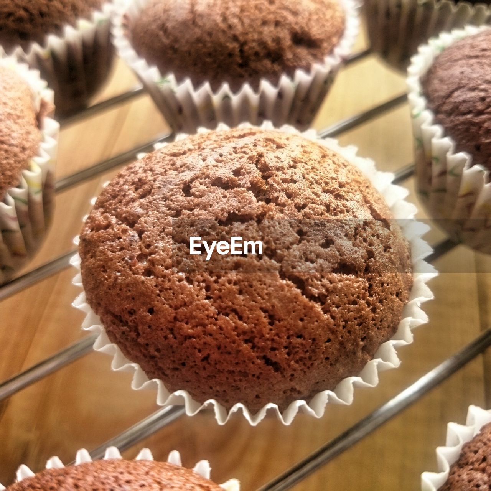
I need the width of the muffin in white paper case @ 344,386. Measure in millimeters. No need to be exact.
63
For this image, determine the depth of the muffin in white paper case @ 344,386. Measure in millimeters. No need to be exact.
148
